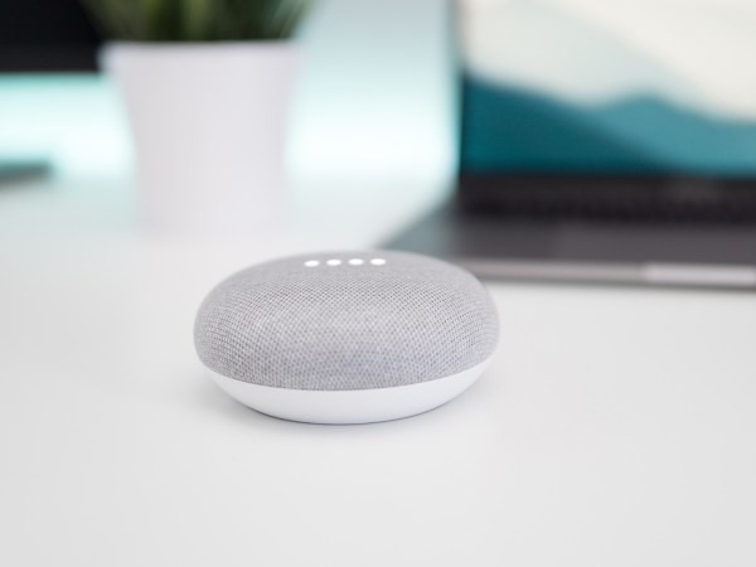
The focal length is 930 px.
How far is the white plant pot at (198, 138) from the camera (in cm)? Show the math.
Edge pixels: (101, 61), (297, 61)
Physical size ≈ 15.1 cm
Size in the image = 297 - 101 = 196 px
Depth = focal length * physical size / size in the image = 930 * 15.1 / 196 = 71.6 cm
